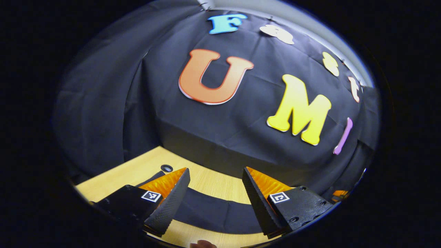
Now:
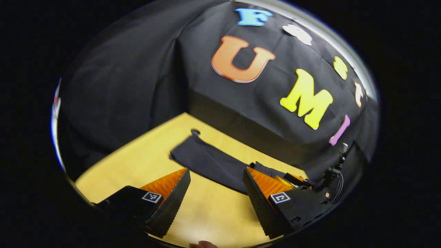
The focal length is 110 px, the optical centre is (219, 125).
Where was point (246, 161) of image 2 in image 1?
[231, 197]
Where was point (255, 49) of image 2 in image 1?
[229, 59]
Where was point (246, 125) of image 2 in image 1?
[229, 156]
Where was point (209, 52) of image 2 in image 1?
[176, 72]
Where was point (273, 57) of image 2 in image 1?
[251, 65]
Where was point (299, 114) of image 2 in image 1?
[294, 132]
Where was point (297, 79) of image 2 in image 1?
[285, 88]
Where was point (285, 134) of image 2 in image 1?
[279, 159]
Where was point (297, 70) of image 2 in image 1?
[284, 76]
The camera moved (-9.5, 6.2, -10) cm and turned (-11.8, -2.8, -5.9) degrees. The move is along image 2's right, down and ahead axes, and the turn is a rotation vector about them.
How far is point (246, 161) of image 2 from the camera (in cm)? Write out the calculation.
Match in image 1: (231, 197)
Lens distortion: too large to triangulate
Depth ≈ 50.4 cm
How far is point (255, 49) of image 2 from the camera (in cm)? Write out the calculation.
Match in image 1: (229, 59)
Lens distortion: too large to triangulate
Depth ≈ 42.0 cm
